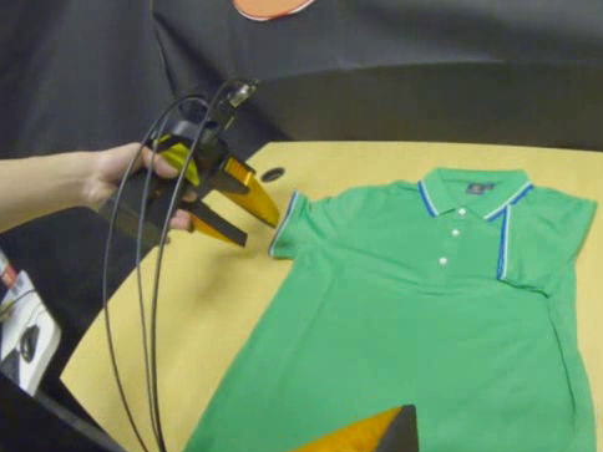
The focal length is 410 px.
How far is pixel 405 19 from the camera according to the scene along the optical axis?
582mm

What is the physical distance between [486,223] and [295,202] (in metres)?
0.320

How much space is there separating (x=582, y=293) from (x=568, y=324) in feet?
0.177

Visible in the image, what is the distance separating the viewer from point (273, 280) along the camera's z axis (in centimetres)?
54.9

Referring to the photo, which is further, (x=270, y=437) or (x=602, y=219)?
(x=602, y=219)

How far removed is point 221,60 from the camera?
877mm

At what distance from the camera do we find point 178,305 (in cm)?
58.9

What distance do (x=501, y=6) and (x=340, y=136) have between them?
451 mm

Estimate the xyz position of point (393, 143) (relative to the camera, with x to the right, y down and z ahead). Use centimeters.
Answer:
(17.7, -18.8, 77.6)

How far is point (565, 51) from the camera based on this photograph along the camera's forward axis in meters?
0.453

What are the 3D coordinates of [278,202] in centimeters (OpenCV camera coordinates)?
(-4.4, -4.7, 72.9)

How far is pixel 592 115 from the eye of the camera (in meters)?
0.492

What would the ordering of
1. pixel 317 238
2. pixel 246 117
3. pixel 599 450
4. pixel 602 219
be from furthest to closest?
pixel 246 117 > pixel 317 238 > pixel 602 219 > pixel 599 450

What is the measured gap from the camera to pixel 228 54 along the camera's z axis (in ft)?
2.795

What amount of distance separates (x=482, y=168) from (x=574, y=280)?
0.309 m

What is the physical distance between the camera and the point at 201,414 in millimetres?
409

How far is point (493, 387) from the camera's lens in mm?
296

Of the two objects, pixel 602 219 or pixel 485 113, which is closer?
pixel 602 219

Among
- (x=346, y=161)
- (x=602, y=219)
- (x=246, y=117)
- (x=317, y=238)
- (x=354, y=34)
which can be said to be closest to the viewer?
(x=602, y=219)

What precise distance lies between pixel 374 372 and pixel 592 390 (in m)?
0.208

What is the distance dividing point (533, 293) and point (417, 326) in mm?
131

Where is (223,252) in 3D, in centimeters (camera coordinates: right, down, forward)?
(-13.4, 4.6, 65.8)

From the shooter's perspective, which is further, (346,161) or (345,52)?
(346,161)
